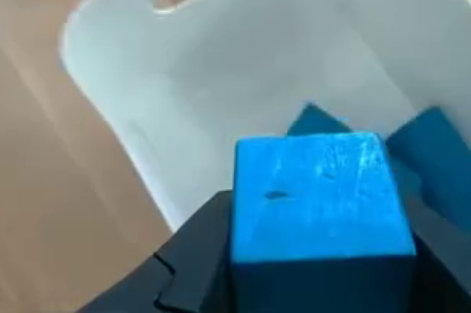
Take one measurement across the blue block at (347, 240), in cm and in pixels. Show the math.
True span ≈ 3.0 cm
Endpoints: (232, 246), (412, 238)
Span in the image = √((412 - 232)² + (246 - 238)²) = 180 px
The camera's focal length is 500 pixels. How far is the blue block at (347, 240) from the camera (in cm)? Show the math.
Depth = focal length · true span / span in the image = 500 · 3.0 / 180 = 8.3 cm
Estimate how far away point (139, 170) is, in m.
0.19
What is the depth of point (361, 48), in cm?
26.4
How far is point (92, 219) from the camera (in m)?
0.24
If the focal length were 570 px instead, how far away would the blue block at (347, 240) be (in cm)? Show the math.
Depth = focal length · true span / span in the image = 570 · 3.0 / 180 = 9.5 cm
